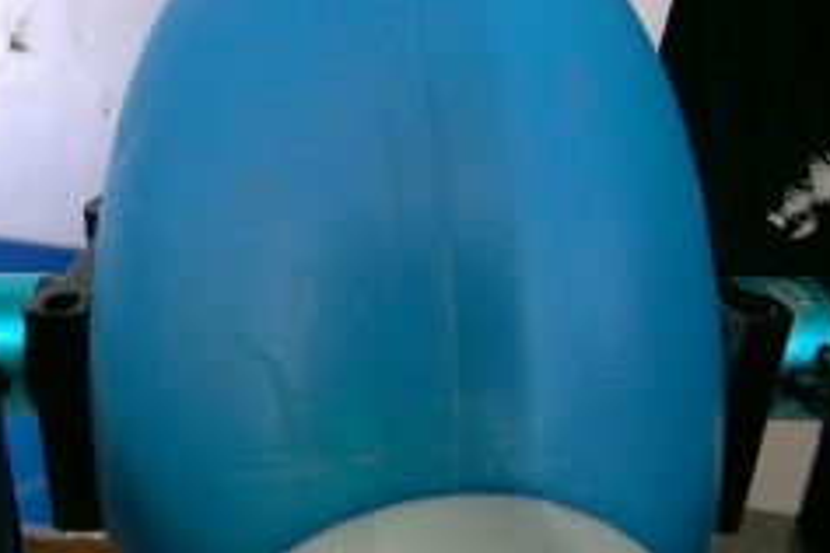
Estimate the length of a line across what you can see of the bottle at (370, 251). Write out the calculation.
Physical size: about 5.8 cm
Edges: (97, 276), (700, 221)
Apparent size = sqrt((700 - 97)^2 + (276 - 221)^2) = 606 px
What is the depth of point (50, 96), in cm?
31.4
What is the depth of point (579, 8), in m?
0.074
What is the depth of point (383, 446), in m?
0.062
